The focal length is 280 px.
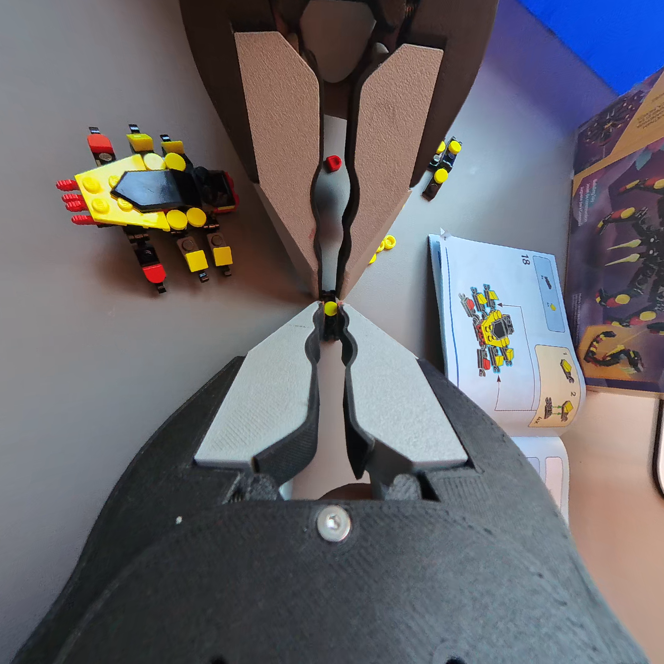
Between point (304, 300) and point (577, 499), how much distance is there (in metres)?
0.23

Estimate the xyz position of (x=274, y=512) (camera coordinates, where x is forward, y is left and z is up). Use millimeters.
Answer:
(51, 11, -33)

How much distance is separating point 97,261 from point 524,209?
265 mm

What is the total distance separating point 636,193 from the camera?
0.17 m

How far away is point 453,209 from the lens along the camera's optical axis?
0.18 m

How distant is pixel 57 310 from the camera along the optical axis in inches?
5.05

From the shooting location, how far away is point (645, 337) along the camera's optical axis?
15.4 cm

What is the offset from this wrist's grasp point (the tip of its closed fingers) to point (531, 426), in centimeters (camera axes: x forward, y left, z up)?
(2.2, -12.6, -7.4)

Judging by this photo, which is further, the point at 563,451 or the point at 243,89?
the point at 563,451

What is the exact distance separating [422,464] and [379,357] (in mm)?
39

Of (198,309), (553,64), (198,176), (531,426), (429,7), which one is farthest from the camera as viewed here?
(553,64)

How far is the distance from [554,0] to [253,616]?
366mm

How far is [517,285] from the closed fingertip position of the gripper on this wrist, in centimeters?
12.7

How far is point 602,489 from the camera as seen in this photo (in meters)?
0.20

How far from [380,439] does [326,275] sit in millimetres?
111

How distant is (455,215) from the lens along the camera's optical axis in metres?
0.18

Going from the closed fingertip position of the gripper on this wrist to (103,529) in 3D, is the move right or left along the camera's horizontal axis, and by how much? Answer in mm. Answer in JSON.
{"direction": "left", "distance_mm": 42}

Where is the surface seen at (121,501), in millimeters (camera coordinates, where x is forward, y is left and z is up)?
(56, 42, -34)

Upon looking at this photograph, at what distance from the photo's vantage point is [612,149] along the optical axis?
0.617ft

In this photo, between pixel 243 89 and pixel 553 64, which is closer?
pixel 243 89

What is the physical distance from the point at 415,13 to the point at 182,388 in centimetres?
16.7

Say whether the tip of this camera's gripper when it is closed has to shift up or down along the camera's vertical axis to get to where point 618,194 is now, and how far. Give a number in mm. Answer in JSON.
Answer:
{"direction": "up", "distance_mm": 74}

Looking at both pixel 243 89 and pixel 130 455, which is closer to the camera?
pixel 243 89

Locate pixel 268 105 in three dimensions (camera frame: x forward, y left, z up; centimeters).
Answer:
(9.3, 2.1, 7.6)

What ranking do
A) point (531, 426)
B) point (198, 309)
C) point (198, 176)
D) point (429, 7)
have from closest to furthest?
point (429, 7)
point (198, 176)
point (198, 309)
point (531, 426)

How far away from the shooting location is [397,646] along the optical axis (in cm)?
3.7

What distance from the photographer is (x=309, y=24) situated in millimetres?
95
